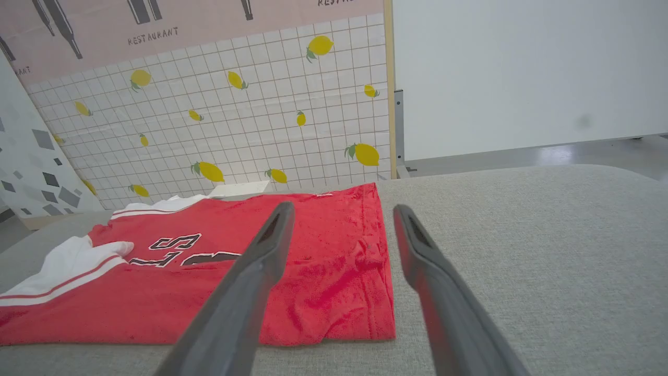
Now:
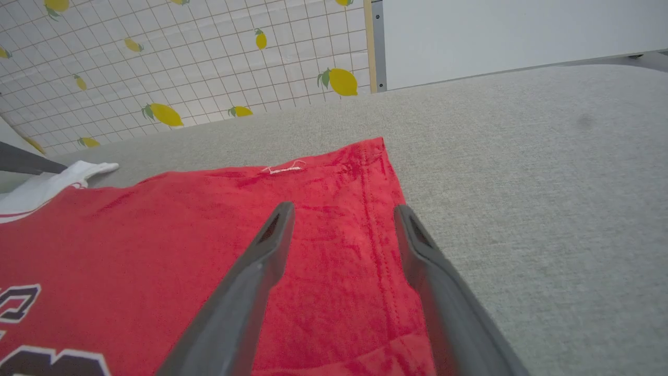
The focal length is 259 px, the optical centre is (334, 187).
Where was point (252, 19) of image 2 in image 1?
[296, 103]
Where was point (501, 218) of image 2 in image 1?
[494, 293]
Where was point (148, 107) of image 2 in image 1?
[197, 165]
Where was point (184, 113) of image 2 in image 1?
[227, 171]
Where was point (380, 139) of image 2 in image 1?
hidden
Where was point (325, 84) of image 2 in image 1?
[351, 155]
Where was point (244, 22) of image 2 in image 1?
[289, 105]
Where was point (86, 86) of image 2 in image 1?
[148, 143]
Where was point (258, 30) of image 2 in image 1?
[299, 111]
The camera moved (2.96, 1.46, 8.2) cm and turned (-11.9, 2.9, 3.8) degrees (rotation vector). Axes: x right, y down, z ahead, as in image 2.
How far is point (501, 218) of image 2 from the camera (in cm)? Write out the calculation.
In image 1: (494, 293)
Lens distortion: small
Corrected for the turn = (494, 293) rotated by (11.9, -2.9, -3.8) degrees = (473, 223)
Disparity in x = 473 - 501 = -28 px
Pixels from centre = 473 - 334 = 139 px
Depth = (focal length · move right - pixels from centre · move ahead) / disparity = (259 · 2.96 - 139 · 8.2) / (-28) = (766.64 - 1139.8) / (-28) = -373.16 / (-28) = 13.3 cm
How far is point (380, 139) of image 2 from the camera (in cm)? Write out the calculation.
In image 1: hidden, so can't triangulate
Estimated depth ≈ 20.6 cm
